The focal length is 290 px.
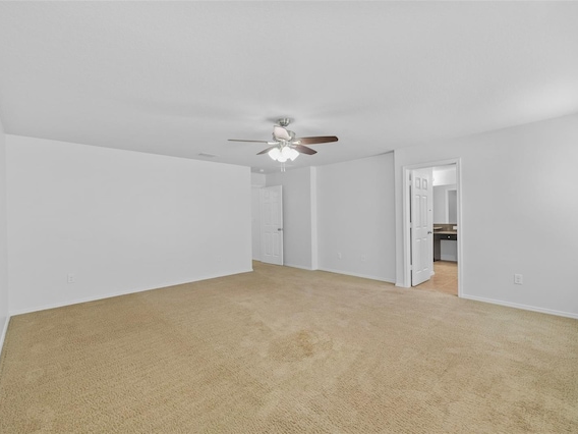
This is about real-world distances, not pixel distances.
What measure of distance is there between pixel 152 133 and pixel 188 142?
0.54 meters

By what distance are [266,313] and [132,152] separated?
3.55 meters

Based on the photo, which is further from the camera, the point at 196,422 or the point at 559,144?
the point at 559,144

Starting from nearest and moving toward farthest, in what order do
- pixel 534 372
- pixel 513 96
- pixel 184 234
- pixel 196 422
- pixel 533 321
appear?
pixel 196 422 < pixel 534 372 < pixel 513 96 < pixel 533 321 < pixel 184 234

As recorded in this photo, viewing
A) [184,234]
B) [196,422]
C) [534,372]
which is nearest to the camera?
[196,422]

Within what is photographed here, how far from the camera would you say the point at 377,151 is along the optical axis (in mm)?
5090

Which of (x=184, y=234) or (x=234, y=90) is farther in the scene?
(x=184, y=234)

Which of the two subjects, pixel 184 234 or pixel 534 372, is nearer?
pixel 534 372

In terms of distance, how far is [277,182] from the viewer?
7577mm

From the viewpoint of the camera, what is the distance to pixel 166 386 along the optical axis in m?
2.21

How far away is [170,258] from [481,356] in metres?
4.90

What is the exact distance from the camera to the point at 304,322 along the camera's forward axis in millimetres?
3434

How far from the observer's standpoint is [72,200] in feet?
14.6

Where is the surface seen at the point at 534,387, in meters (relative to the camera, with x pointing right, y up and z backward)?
(1.79, -1.24, -2.06)

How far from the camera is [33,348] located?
2.90 meters

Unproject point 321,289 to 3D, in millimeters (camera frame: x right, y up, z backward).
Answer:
(546, -1228, -4874)

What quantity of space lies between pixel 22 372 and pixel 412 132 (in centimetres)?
486

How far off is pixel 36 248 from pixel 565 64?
6.18 m

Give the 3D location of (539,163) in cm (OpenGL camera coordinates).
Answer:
(311, 66, -351)

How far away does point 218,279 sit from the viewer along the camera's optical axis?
585cm

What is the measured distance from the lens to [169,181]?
5438 mm

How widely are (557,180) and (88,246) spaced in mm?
6496

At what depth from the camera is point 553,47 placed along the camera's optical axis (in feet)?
6.32
